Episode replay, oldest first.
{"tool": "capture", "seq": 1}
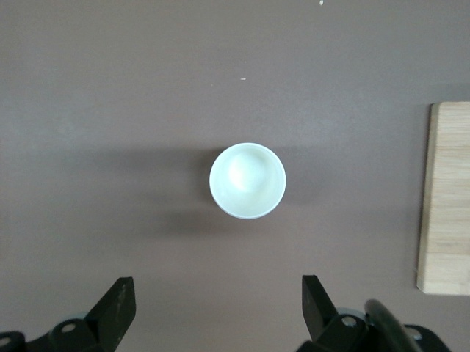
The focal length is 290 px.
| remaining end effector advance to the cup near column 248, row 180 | 0.204m |
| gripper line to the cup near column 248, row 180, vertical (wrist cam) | Up: 0.032m |
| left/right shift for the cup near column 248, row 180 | Right: 0.028m |
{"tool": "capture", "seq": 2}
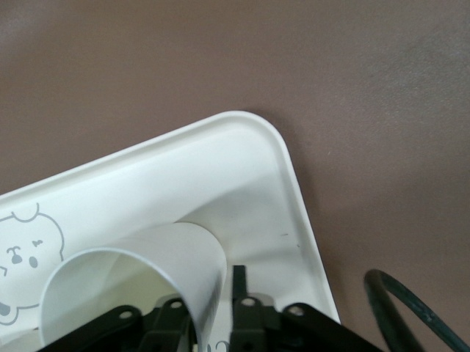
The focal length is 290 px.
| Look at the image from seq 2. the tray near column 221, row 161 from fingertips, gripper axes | Right: 0.001m; up: 0.067m; forward: 0.031m |
